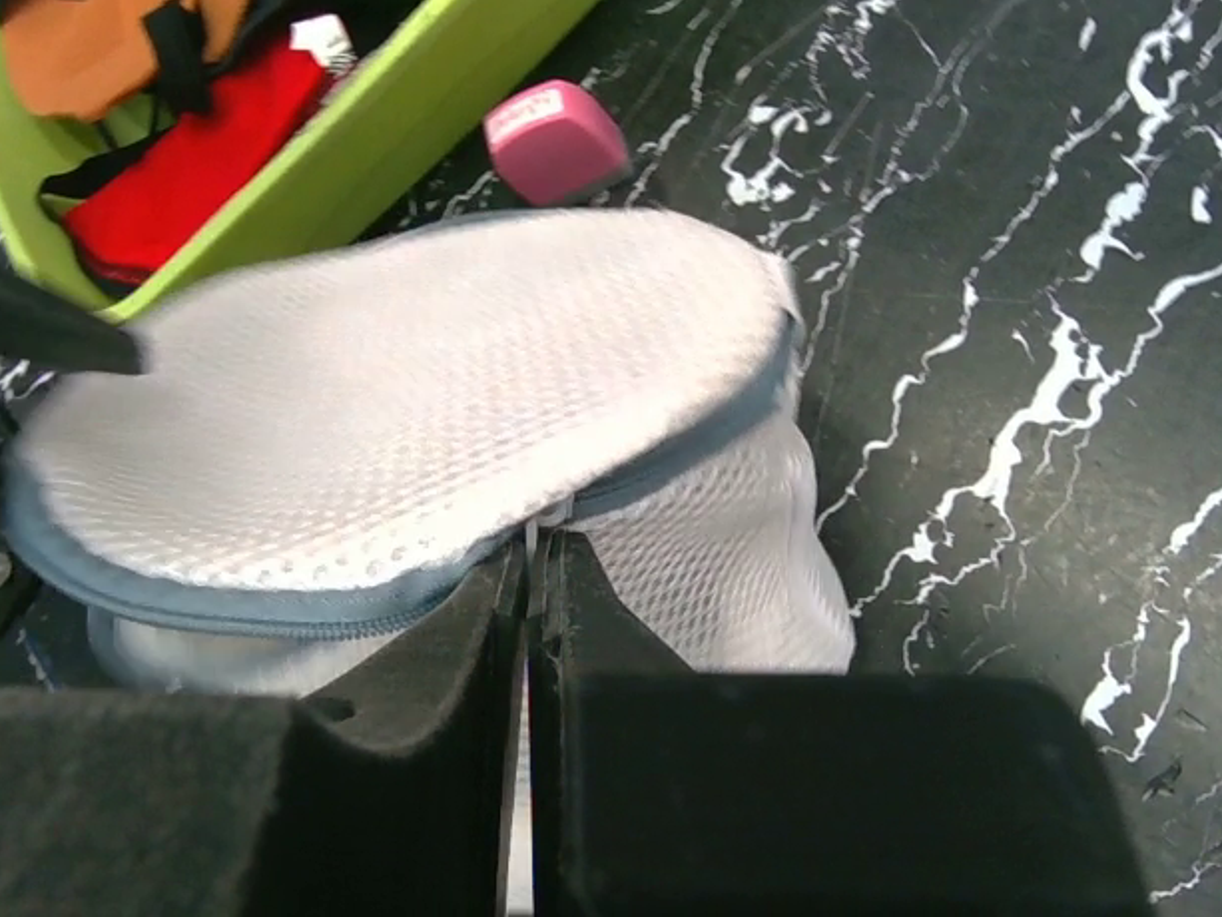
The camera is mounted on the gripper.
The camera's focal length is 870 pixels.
Input: How wide do my fingers need to spread to hold the pink block at <553, 134>? Tell me briefly.
Output: For the pink block at <553, 134>, the width is 1.8 inches.
